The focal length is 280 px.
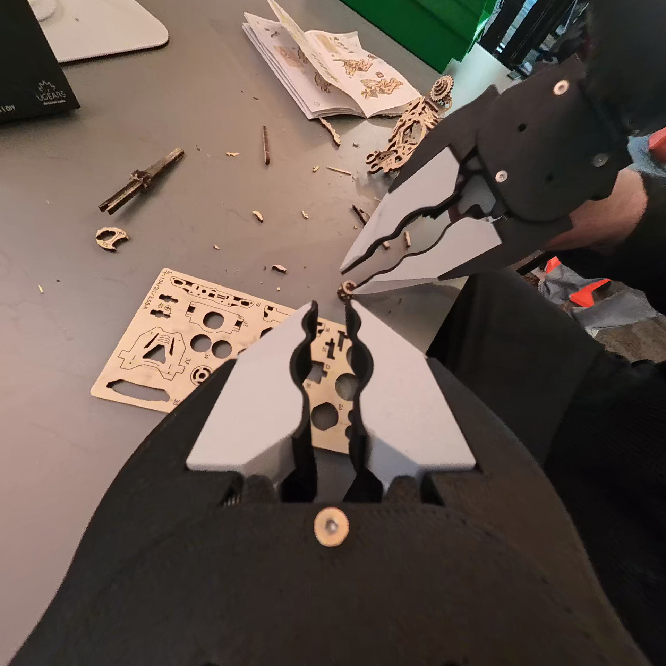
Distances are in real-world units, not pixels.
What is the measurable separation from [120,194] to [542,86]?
0.854 ft

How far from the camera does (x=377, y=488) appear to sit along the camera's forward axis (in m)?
0.189

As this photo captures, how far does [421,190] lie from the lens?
6.96 inches

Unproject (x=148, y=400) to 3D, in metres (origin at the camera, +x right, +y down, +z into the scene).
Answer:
(-0.108, 0.039, 0.163)

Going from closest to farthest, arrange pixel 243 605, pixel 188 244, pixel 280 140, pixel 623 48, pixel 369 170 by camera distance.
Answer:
pixel 243 605 < pixel 623 48 < pixel 188 244 < pixel 280 140 < pixel 369 170

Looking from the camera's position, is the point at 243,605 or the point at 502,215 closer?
the point at 243,605

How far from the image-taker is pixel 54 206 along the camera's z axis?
0.188 m

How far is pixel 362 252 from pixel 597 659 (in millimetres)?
193

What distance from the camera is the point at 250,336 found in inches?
7.61

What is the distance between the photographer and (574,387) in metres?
0.280

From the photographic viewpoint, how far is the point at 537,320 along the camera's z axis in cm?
32.0

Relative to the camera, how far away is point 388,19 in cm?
45.3

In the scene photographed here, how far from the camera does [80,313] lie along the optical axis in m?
0.169

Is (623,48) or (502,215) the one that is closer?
(623,48)

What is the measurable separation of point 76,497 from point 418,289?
27.4cm

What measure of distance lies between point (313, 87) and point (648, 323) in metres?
2.504

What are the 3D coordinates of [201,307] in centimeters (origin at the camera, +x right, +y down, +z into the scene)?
(-9.0, -1.7, 19.1)

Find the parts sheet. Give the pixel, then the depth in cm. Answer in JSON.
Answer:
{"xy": [151, 346], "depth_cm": 17.2}
